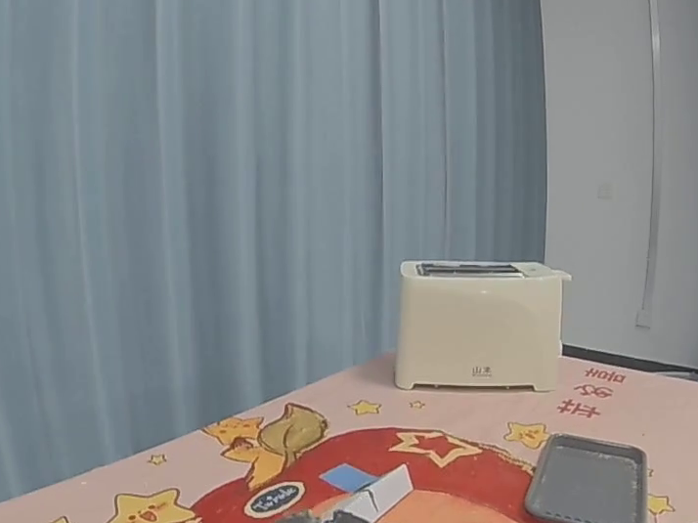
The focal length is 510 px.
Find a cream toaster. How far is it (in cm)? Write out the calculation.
Position in the image: (478, 322)
Edges: (397, 325), (561, 327)
Apparent size = sqrt((561 - 397)^2 + (327 - 325)^2) = 164 px
Actual size: about 22.1 cm
Depth = focal length * actual size / apparent size = 510 * 22.1 / 164 = 68.7 cm
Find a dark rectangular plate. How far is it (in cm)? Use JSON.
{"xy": [584, 483], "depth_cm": 42.6}
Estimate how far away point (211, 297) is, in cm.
118.1
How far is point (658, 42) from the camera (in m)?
2.25
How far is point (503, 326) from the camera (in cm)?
64.1
